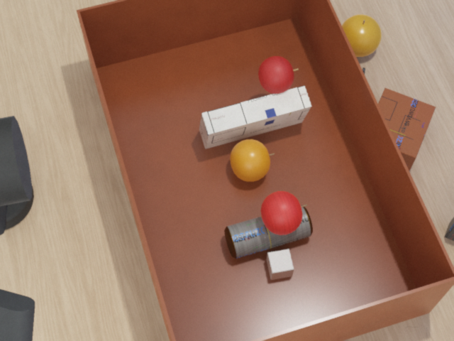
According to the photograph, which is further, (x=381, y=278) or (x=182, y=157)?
(x=182, y=157)

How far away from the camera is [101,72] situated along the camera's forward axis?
1.43m

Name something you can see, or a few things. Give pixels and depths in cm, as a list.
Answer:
- can [261, 236]: 124.4 cm
- box [254, 116]: 129.4 cm

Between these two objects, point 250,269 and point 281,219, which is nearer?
point 281,219

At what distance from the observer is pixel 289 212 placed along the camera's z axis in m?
1.19

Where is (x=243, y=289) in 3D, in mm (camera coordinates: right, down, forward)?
(26, 188, 1258)

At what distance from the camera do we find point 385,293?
1258mm

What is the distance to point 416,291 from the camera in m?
1.09

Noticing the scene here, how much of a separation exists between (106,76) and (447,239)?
65.5 cm

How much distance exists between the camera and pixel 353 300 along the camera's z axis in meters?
1.25

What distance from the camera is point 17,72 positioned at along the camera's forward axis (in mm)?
1433

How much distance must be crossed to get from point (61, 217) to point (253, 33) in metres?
0.49

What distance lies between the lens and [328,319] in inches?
42.02

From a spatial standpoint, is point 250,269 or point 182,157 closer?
point 250,269

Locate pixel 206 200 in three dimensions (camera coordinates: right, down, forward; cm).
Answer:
(-3.5, 5.0, 132.4)

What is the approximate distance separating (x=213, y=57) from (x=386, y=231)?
0.44 meters

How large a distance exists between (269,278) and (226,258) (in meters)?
0.08

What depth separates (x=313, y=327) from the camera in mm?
1082
